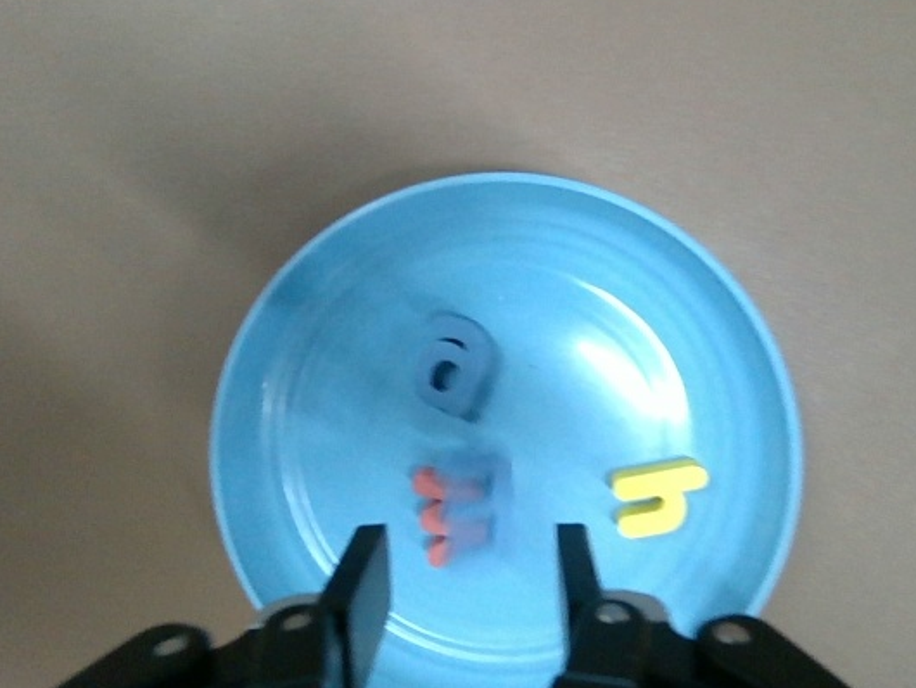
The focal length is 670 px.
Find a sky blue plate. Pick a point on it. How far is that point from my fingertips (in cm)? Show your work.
Where the fingertips would meet: pixel (471, 555), depth: about 16.4 cm
Sky blue plate: pixel (636, 356), depth: about 23.6 cm
Forward = object depth - fingertip depth = 23.6 - 16.4 = 7.2 cm
Right of the fingertips: about 5.4 cm
Down from the fingertips: about -4.4 cm
Distance = sqrt(forward^2 + right^2 + down^2) = sqrt(7.2^2 + 5.4^2 + (-4.4)^2) = 10.0 cm
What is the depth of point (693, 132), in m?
0.233
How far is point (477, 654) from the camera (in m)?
0.244
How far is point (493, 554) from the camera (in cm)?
24.4
